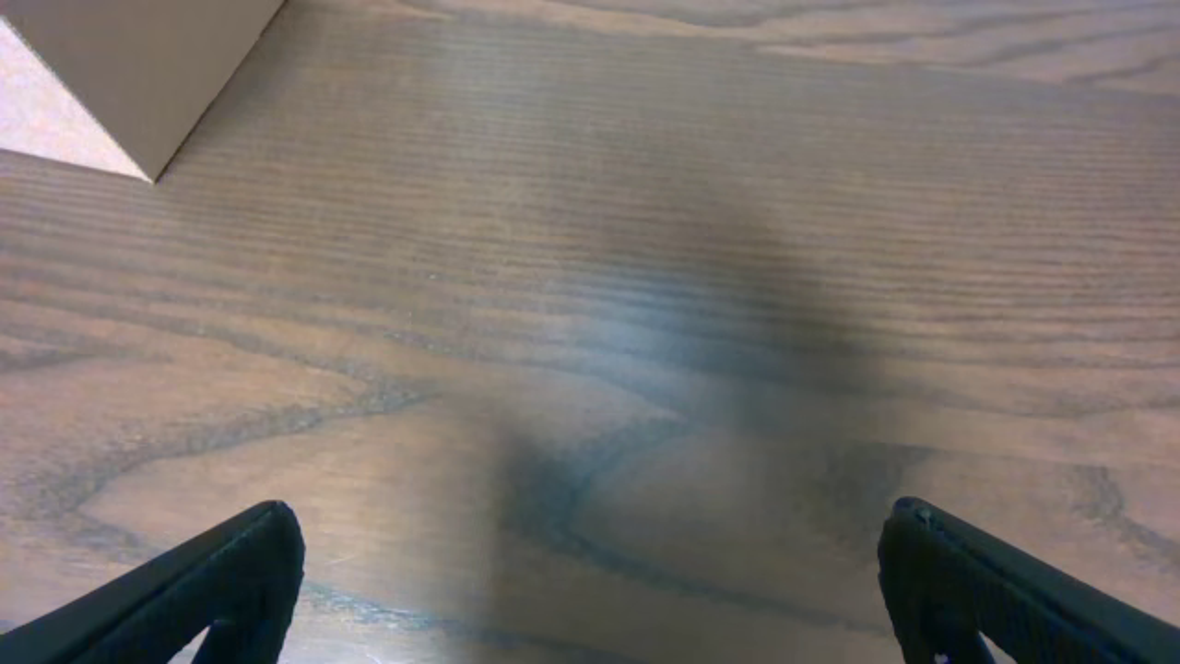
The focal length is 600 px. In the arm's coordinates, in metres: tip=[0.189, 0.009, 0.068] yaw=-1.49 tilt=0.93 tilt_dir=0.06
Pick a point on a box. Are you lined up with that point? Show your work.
Box: at (117, 65)
Spot straight below the gripper: (574, 594)
Offset right in the image ~ -0.156 m
Offset up in the image ~ 0.155 m
Image right, in the arm's axes = (cos(yaw), sin(yaw)) = (cos(-1.49), sin(-1.49)) = (0.081, -0.997)
Image up, in the arm's axes = (-sin(yaw), cos(yaw)) = (0.997, 0.081)
Move = offset right * image right + offset up * image up = -0.156 * (0.081, -0.997) + 0.155 * (0.997, 0.081) = (0.142, 0.168) m
Goal = tip + move = (0.189, 0.009) + (0.142, 0.168) = (0.331, 0.177) m
Distance to move = sqrt(0.142**2 + 0.168**2) = 0.220 m
Lined up (within 0.02 m)? 0.220 >= 0.02, so no
